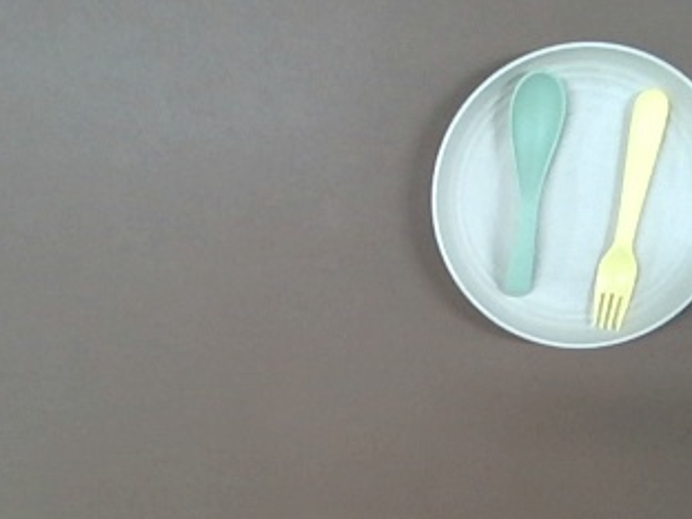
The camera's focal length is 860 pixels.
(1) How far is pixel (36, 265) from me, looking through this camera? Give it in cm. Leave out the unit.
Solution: 62.7
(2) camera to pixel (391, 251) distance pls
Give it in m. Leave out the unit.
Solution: 0.599
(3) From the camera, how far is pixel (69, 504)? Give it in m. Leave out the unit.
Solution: 0.644
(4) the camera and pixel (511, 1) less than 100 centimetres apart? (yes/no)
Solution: Yes.
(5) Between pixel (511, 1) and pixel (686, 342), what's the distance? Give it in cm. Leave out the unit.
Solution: 26.1
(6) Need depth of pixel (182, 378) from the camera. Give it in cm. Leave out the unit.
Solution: 62.4
